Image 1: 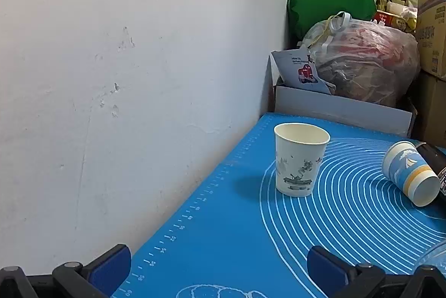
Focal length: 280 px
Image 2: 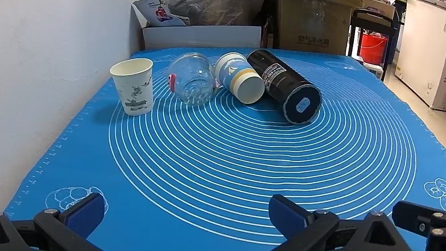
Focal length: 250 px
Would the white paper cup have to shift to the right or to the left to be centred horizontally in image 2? right
